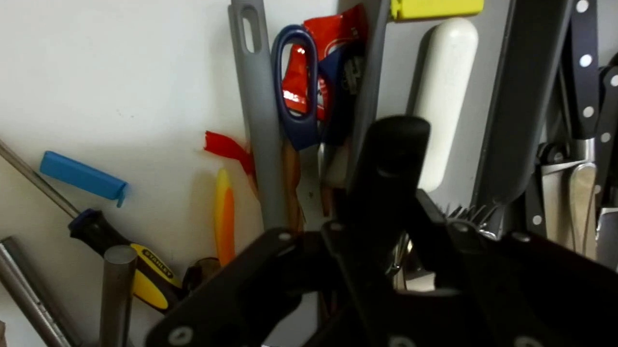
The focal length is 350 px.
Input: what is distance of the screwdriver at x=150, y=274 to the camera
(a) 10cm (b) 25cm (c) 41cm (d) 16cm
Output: (b) 25cm
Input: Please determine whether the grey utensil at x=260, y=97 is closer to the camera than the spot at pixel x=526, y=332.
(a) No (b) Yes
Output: (a) No
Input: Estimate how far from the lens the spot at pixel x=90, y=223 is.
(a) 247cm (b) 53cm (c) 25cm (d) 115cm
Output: (c) 25cm
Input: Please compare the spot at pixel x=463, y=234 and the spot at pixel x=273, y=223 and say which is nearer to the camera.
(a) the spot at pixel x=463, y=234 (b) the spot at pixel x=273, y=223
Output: (a) the spot at pixel x=463, y=234
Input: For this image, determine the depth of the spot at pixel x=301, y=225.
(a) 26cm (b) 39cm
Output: (a) 26cm
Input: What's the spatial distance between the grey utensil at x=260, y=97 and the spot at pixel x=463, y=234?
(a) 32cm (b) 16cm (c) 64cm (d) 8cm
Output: (b) 16cm
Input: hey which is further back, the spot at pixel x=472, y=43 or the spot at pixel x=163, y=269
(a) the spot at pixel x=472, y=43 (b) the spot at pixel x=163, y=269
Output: (b) the spot at pixel x=163, y=269
